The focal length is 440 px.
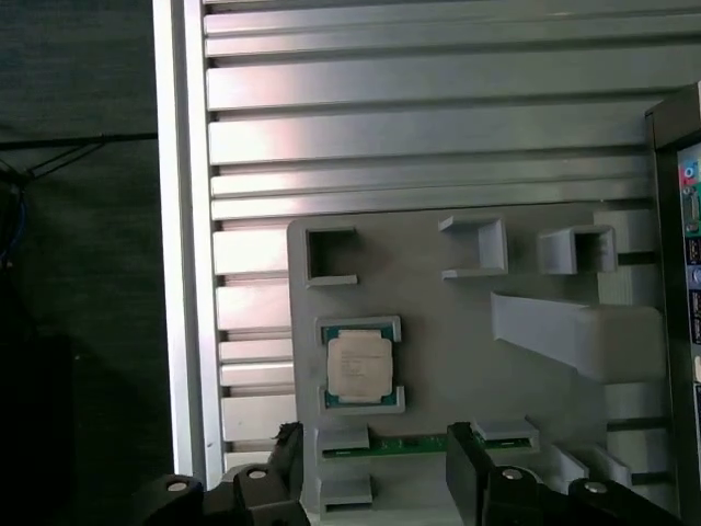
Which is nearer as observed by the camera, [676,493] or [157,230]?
[676,493]

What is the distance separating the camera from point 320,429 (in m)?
0.302

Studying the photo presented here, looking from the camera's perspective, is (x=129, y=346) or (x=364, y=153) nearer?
(x=364, y=153)

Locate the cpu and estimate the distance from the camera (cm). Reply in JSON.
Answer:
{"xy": [362, 366], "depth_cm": 28.9}

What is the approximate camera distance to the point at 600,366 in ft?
0.547

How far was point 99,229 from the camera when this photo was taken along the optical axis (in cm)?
115.1

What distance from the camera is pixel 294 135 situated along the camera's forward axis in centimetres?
31.4

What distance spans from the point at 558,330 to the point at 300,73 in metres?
0.243

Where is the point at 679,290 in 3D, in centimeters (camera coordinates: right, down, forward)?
(22.6, 1.6, 29.3)

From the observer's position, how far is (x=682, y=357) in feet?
0.962

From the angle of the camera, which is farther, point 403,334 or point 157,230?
point 157,230

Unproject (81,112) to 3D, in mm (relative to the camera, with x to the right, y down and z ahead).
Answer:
(-725, -422, 1170)

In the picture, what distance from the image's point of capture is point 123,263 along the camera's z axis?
114.5cm

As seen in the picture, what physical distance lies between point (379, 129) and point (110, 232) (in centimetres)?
106.3

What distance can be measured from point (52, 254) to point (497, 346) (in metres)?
1.233

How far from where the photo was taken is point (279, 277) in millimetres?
314

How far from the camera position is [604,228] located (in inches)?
10.50

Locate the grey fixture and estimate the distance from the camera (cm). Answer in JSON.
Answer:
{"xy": [449, 351], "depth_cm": 30.5}

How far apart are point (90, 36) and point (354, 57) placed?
121.0cm
